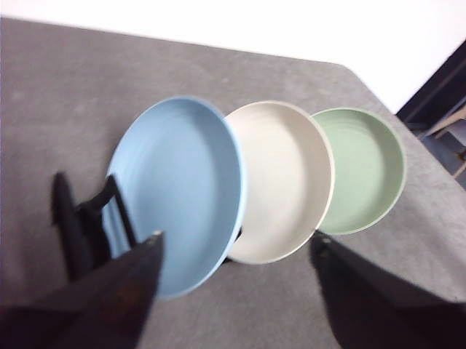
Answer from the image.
Which way should I jog the tool to line it up with the blue plate located at (182, 190), left or right? left
How far in the gripper's pointing direction does the blue plate located at (182, 190) lie beyond the fingertips? In centimeters, please. Number only. 21.4
